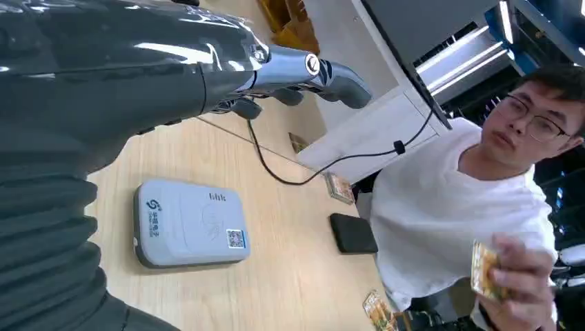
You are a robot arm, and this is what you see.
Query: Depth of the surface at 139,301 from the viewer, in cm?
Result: Somewhere near 24.1 cm.
